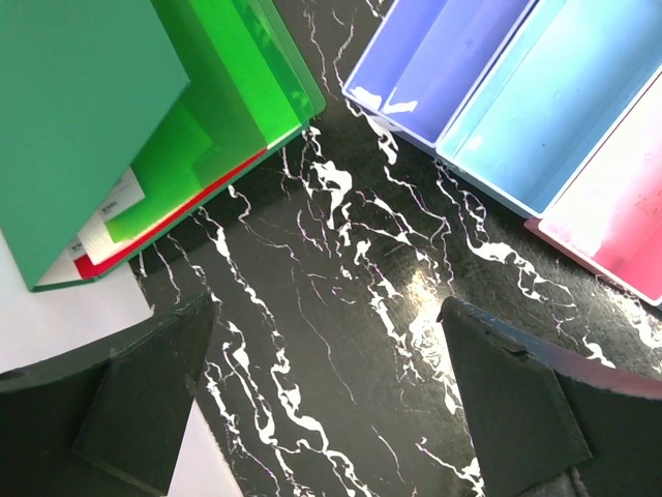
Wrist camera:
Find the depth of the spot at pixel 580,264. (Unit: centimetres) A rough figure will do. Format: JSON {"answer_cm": 28}
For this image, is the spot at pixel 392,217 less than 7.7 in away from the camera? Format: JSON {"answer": false}
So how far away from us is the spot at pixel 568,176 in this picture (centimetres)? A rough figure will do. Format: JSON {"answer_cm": 23}
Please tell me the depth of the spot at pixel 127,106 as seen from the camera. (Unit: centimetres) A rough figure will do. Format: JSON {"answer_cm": 24}
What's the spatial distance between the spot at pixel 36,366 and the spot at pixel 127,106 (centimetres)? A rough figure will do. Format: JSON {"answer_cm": 20}
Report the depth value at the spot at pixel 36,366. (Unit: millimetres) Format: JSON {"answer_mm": 82}
